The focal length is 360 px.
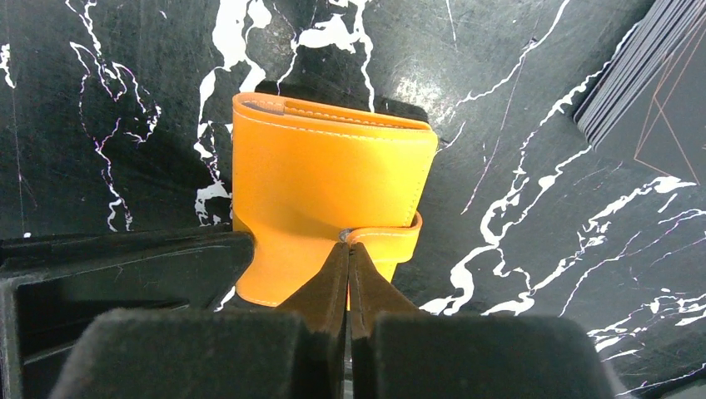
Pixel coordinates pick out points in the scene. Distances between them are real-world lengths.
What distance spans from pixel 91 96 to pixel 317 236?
0.099 m

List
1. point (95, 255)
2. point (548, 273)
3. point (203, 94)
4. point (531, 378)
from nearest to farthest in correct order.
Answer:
point (531, 378), point (95, 255), point (203, 94), point (548, 273)

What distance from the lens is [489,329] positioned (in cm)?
3.3

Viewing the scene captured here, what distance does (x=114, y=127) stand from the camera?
0.141 metres

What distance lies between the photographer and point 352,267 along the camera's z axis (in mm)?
114

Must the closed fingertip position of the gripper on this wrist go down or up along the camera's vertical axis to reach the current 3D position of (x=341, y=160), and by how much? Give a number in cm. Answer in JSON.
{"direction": "up", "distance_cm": 3.4}

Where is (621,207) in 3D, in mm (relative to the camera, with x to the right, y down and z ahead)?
(128, 2, 171)

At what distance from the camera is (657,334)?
0.241m

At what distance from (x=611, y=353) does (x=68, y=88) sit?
0.348 metres

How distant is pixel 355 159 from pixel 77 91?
0.106 meters

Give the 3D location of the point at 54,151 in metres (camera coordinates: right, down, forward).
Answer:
(-0.123, -0.021, 0.147)

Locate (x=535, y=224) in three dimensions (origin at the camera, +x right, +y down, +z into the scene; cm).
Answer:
(8.9, 1.0, 17.6)

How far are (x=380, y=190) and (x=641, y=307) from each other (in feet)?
0.657

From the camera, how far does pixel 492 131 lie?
0.145 m

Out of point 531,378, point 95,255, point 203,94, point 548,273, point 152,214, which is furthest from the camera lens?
point 548,273

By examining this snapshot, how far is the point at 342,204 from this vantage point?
5.47 inches

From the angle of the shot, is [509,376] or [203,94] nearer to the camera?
[509,376]

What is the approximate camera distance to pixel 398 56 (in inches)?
4.97

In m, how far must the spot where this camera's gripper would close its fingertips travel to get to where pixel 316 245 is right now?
0.014

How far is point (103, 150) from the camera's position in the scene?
0.146m

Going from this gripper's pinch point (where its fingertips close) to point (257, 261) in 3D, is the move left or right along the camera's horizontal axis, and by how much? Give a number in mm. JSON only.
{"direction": "left", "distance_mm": 40}

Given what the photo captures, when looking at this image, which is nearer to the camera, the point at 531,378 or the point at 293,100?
the point at 531,378

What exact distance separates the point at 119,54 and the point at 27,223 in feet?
0.348

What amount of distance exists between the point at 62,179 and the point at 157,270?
0.244 ft

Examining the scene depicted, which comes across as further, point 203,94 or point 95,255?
point 203,94

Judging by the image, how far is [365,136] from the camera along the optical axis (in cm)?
12.4

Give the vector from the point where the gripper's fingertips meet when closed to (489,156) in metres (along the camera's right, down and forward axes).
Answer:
(0.059, -0.039, 0.003)
